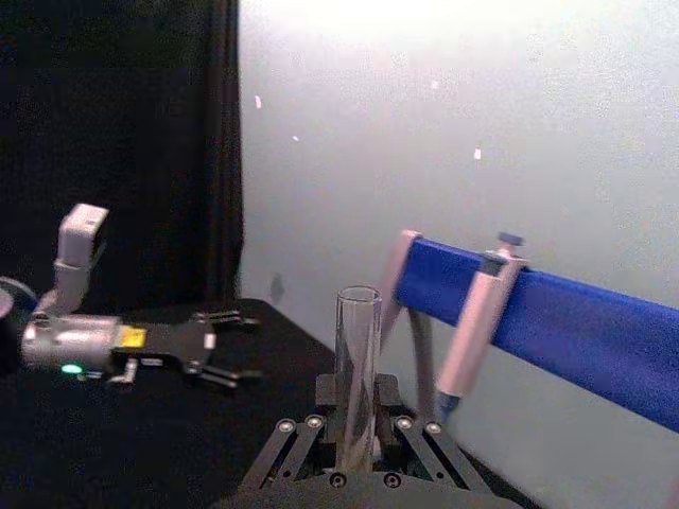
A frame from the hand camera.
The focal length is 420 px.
Question: Compute the depth of pixel (268, 355) in camera coordinates. (Unit: inches)
Answer: Approximately 28.2 in.

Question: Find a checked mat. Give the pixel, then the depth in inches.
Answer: I can't find the checked mat in this picture.

Question: How far does the camera sit from the pipette stand @ (552, 319) (inches)?
Answer: Around 11.9 in.

Question: Depth to pixel (498, 322), please. (Unit: inches)
Answer: The depth is 13.1 in.

